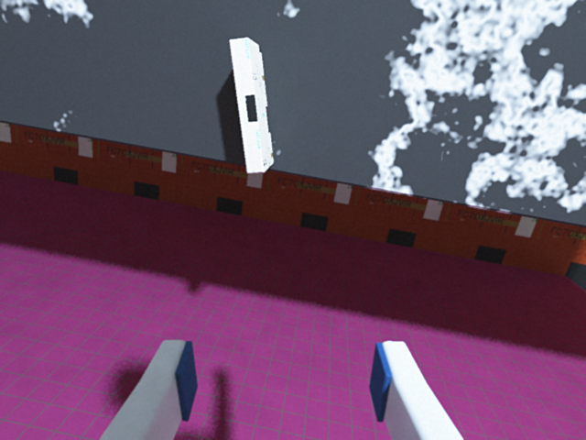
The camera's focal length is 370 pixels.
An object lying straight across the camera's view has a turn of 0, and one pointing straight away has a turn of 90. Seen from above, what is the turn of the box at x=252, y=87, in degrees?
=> 85
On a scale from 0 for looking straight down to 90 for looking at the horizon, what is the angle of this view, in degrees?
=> 19
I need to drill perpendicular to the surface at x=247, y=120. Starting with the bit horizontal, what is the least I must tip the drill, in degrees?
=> 90
